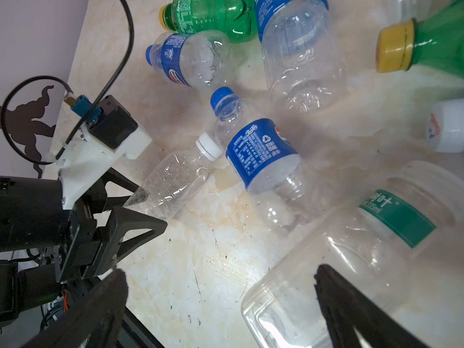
Operator: In a camera coordinate system whose z axis points into the scene, would the yellow cap located at x=396, y=39 sit at a lower z than the green Sprite bottle located at x=187, y=16?
Robot: yes
Operator: Imagine a barrier running down the left edge of the frame. Which would be nearer to it sideways, the yellow cap located at x=396, y=39 or the green Sprite bottle located at x=187, y=16?
Robot: the green Sprite bottle
Operator: If the photo were rotated a quarter turn clockwise, would the yellow cap located at x=396, y=39 end up nearer the top or bottom?
Robot: bottom
